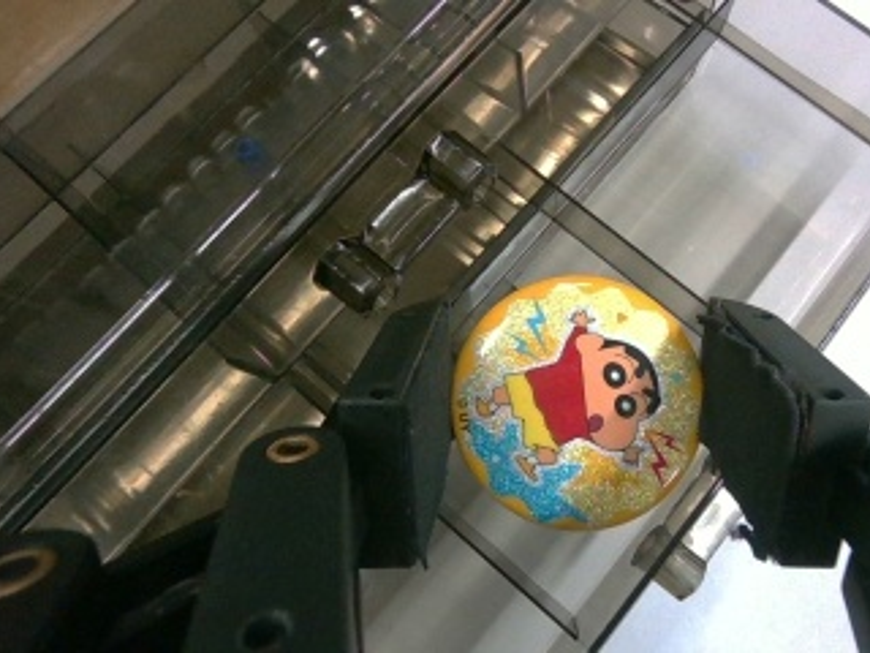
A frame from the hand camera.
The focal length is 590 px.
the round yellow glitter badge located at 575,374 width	3.7 centimeters
